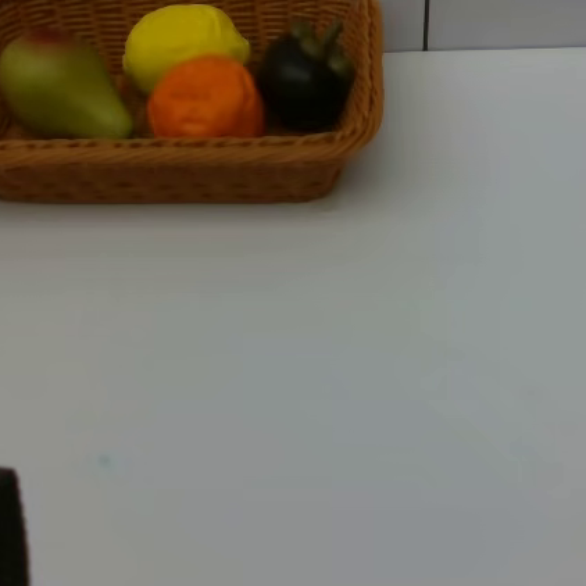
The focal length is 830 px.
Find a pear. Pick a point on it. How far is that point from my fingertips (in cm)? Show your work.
Where the fingertips would meet: pixel (361, 509), depth ≈ 12.0 cm
Pear: pixel (56, 84), depth ≈ 54.3 cm
Forward = object depth − fingertip depth = 54.3 − 12.0 = 42.3 cm
Right of the fingertips ≈ -18.0 cm
Down from the fingertips ≈ -16.6 cm
Distance = √(forward² + right² + down²) = √(42.3² + (-18.0)² + (-16.6)²) = 48.9 cm
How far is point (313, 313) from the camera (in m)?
0.482
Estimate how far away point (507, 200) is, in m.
0.541
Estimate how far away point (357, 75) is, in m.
0.551
